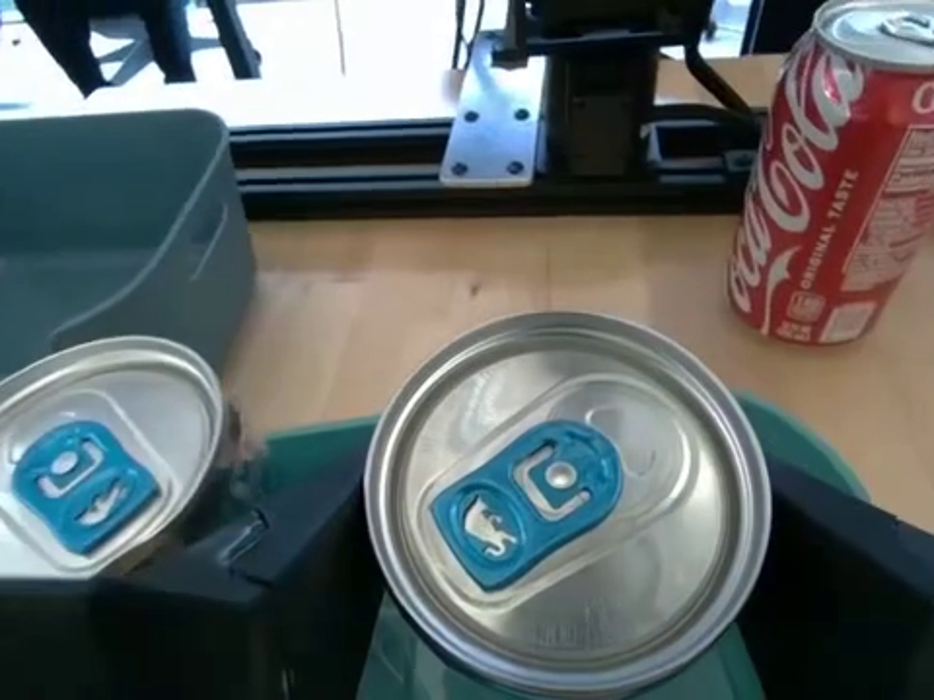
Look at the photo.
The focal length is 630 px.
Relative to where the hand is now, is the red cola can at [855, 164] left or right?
right
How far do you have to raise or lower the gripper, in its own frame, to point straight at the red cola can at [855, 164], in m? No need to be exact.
up by 0.04
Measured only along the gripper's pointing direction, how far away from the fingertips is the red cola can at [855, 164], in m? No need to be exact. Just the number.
0.11
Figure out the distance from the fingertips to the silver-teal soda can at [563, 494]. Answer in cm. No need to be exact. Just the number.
3
